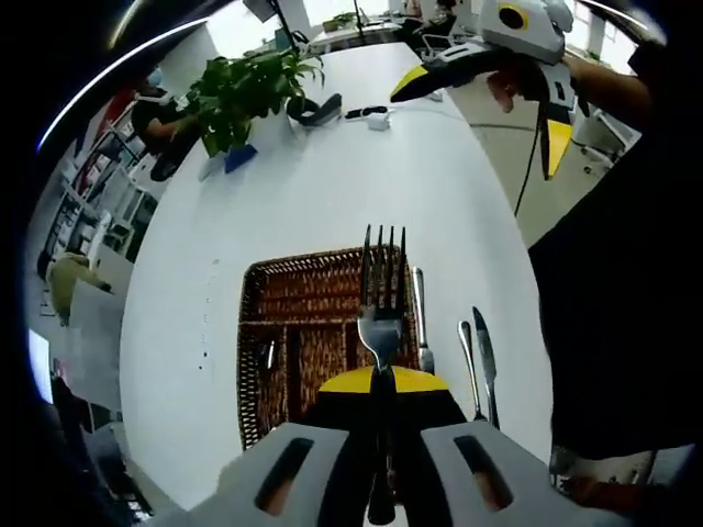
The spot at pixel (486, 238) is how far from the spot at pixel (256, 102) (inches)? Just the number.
22.1
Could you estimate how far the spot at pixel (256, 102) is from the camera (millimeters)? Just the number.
378
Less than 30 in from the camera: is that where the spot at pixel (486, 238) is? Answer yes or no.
Yes
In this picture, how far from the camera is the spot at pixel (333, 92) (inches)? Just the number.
26.2
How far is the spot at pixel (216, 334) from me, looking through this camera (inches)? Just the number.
13.9
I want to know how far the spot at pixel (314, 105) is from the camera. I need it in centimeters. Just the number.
55.1
